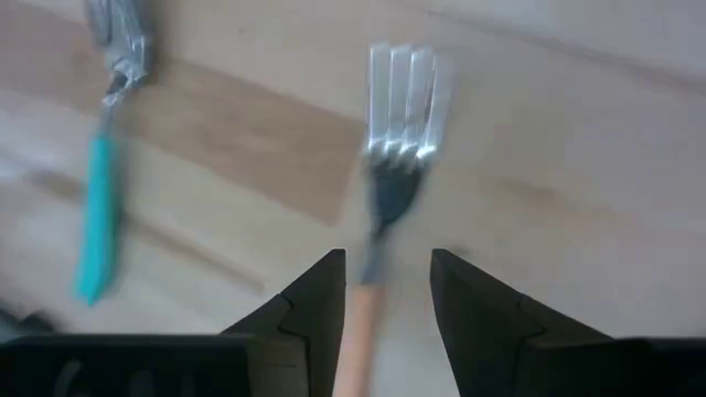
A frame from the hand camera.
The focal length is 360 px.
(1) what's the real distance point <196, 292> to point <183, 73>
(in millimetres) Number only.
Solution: 117
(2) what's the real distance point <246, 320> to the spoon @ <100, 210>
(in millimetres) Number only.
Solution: 177
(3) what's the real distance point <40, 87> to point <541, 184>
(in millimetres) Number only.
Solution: 266
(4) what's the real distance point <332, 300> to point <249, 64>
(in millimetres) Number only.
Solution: 115
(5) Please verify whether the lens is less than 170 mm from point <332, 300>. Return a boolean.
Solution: true
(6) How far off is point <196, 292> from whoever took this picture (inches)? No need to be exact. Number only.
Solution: 8
